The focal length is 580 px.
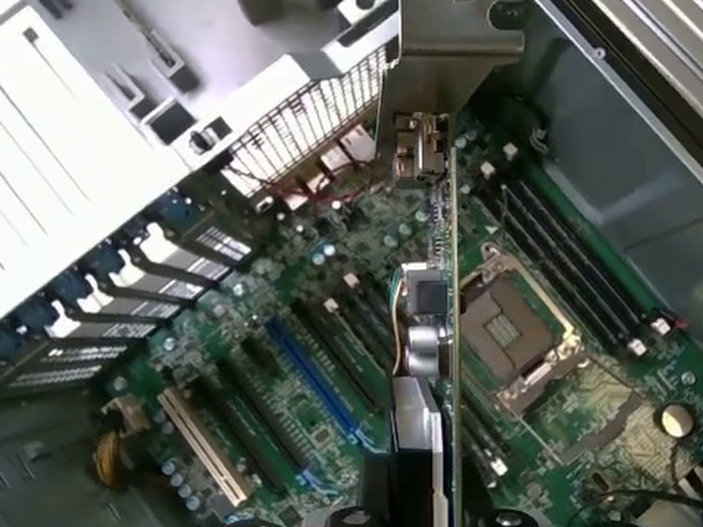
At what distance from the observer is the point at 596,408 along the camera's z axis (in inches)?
14.39

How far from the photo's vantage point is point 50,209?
435 millimetres

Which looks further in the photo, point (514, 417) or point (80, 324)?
point (514, 417)

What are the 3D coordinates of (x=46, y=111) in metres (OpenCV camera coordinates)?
(-0.233, -0.116, 0.447)

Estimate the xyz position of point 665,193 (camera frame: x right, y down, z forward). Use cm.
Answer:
(15.6, -3.5, 28.0)

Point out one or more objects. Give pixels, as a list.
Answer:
- gpu (431, 324)

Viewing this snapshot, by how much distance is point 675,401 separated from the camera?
363 millimetres

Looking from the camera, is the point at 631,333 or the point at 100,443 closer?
the point at 100,443

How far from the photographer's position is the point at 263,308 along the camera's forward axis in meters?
0.392

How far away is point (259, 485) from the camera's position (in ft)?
1.235

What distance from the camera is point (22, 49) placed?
1.488 feet

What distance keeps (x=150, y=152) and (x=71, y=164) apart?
0.211 ft

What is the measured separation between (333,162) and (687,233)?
20.8 centimetres

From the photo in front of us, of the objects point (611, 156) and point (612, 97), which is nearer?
point (612, 97)

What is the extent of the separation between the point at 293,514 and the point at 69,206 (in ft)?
0.895

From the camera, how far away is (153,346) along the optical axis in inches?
15.57

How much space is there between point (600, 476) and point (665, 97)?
0.239m

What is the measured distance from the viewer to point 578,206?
381 mm
